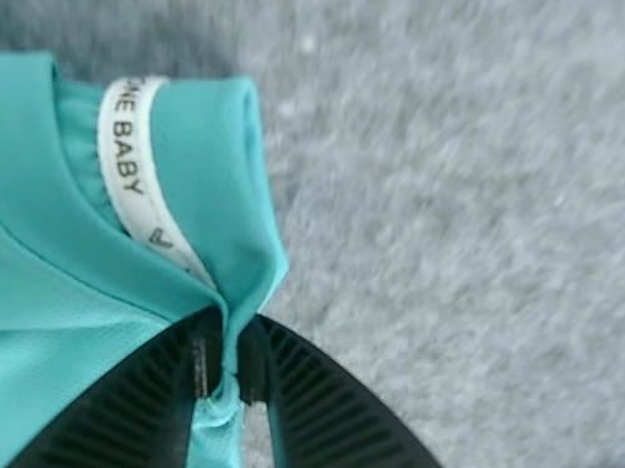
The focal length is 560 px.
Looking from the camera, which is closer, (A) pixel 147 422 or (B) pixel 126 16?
(A) pixel 147 422

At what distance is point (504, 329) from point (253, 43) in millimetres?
95

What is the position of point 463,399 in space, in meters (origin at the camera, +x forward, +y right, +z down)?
(0.153, 0.040, 0.044)

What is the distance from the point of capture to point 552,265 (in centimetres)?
14.4

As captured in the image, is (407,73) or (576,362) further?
(576,362)

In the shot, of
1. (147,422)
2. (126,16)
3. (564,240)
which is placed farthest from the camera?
(564,240)

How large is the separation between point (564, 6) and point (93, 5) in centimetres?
10.4

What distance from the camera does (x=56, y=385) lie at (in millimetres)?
132

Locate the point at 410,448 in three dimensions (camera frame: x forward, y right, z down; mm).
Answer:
(87, 15, 32)

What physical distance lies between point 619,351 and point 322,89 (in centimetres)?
10.3

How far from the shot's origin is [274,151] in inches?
5.15

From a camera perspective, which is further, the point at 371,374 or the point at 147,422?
the point at 371,374

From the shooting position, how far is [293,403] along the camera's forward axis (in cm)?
9.8

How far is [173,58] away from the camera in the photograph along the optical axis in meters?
0.123

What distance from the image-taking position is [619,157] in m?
0.137

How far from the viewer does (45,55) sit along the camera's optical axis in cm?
10.9

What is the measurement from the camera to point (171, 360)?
105 millimetres

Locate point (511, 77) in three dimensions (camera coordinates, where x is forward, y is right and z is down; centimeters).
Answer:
(13.0, 4.5, -3.6)

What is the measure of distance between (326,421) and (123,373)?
0.036m

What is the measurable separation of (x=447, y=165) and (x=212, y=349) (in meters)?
0.069

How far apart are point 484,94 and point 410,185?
0.086 feet

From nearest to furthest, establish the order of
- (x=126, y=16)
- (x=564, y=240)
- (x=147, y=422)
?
(x=147, y=422) → (x=126, y=16) → (x=564, y=240)

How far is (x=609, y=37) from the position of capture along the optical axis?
0.129m
